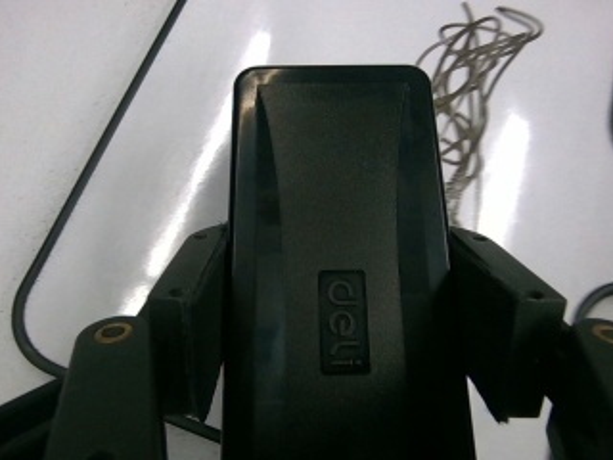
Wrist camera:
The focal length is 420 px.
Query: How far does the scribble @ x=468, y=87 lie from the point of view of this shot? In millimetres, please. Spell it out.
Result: One hundred forty-seven millimetres
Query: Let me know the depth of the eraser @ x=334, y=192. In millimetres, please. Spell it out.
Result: Eighty-four millimetres
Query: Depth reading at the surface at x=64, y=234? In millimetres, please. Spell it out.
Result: One hundred thirty millimetres
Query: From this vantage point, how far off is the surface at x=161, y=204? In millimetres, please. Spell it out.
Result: One hundred thirty-three millimetres
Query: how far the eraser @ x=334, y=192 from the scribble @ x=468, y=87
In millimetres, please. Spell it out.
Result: Ninety-two millimetres
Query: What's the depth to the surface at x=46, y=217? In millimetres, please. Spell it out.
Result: One hundred thirty-four millimetres
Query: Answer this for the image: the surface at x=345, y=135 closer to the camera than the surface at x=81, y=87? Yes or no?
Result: Yes
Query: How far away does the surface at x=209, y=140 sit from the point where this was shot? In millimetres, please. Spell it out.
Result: One hundred thirty-nine millimetres
